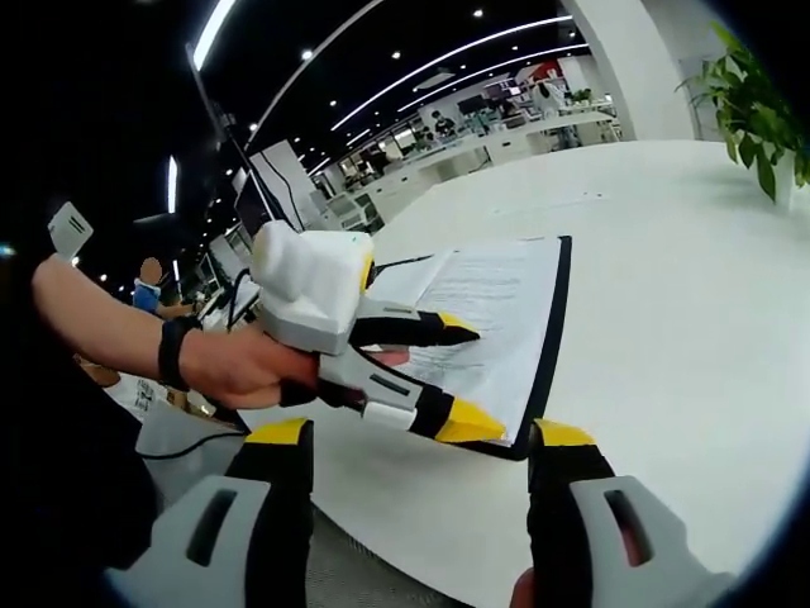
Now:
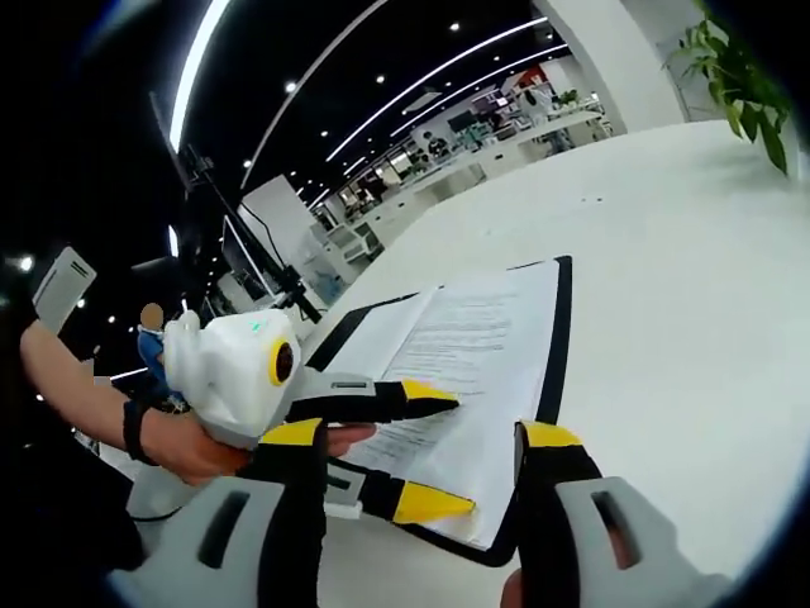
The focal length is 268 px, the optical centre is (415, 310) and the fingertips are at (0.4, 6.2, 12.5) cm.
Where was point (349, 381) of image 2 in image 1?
[397, 308]
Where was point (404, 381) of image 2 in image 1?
[439, 313]
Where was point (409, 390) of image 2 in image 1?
[445, 319]
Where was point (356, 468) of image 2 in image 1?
[412, 379]
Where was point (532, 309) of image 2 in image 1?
[537, 273]
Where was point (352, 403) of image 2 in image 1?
[401, 325]
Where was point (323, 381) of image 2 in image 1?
[376, 306]
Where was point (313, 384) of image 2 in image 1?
[369, 307]
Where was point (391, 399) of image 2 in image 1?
[429, 327]
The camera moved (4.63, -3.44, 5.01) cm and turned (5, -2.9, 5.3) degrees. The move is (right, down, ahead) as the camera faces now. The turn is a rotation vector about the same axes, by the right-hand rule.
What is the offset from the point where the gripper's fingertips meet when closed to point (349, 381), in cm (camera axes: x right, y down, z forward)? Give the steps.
Same point in image 1: (397, 308)
Lens distortion: small
Corrected for the turn = (397, 308) rotated by (-5, 2.9, -5.3) degrees = (412, 332)
Shift in x = 412 - 349 = 63 px
Pixels from centre = 412 - 415 = -3 px
Depth = (focal length × move right - pixels from centre × move ahead) / shift = (268 × 4.63 - (-3) × 5.01) / 63 = (1240.84 - (-15.03)) / 63 = 1255.87 / 63 = 19.9 cm
Right of the camera ≈ -5.1 cm
Down from the camera ≈ 5.6 cm
From the fingertips = (right, down, depth) - fingertips = (-5.1, 5.6, 19.9) - (0.4, 6.2, 12.5) = (-5.5, -0.6, 7.4) cm
Between the fingers? no
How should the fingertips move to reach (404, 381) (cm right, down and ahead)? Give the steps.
Same point in image 1: (439, 313)
Lens distortion: small
Corrected for the turn = (439, 313) rotated by (-5, 2.9, -5.3) degrees = (454, 334)
Shift in x = 454 - 404 = 50 px
Pixels from centre = 454 - 415 = 39 px
Depth = (focal length × move right - pixels from centre × move ahead) / shift = (268 × 4.63 - 39 × 5.01) / 50 = (1240.84 - 195.39) / 50 = 1045.45 / 50 = 20.9 cm
Right of the camera ≈ -0.9 cm
Down from the camera ≈ 5.7 cm
From the fingertips = (right, down, depth) - fingertips = (-0.9, 5.7, 20.9) - (0.4, 6.2, 12.5) = (-1.3, -0.5, 8.4) cm
Between the fingers? no
